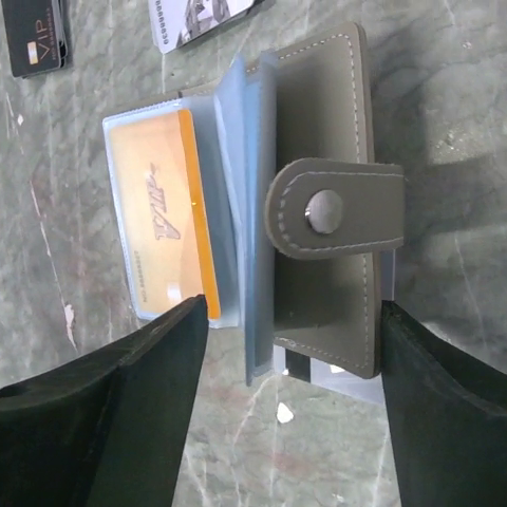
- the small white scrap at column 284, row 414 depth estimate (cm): 20
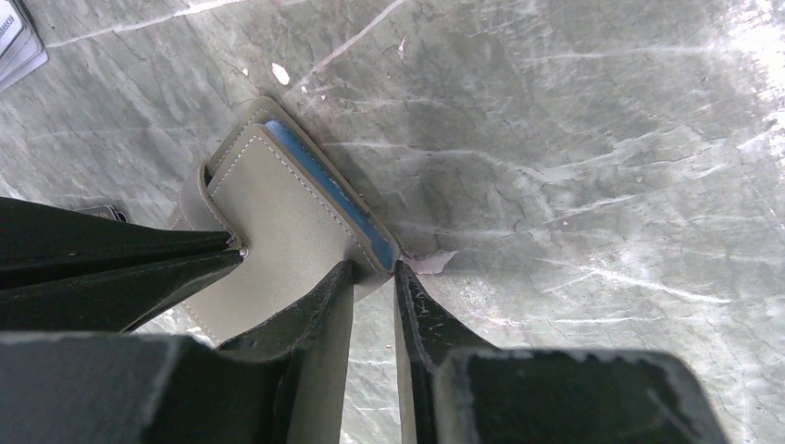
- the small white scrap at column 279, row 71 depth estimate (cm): 14
